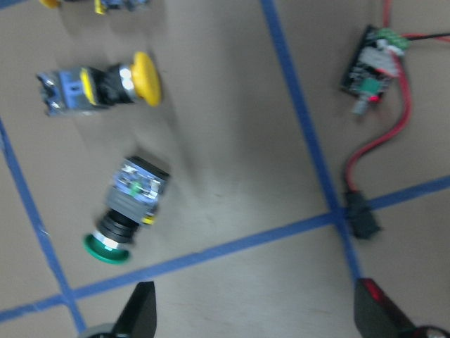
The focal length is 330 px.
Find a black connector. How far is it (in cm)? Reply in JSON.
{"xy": [360, 216], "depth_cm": 27.0}
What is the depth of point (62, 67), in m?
0.268
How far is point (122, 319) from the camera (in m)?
0.115
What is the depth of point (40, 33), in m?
0.267
